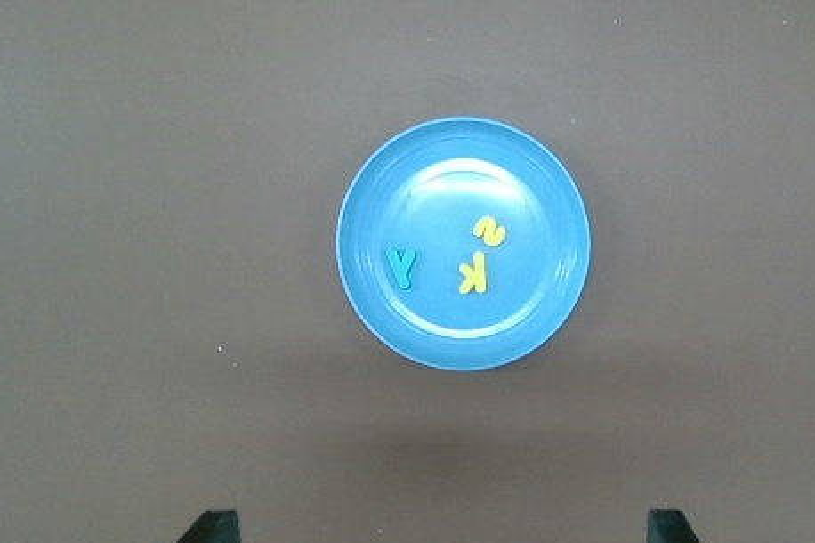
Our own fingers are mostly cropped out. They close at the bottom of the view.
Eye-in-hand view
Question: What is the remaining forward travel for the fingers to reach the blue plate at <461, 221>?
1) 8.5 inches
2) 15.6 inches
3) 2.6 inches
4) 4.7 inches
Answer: 2) 15.6 inches

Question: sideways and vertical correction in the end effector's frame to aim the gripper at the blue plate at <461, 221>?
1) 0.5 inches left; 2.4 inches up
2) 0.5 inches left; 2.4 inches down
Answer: 1) 0.5 inches left; 2.4 inches up

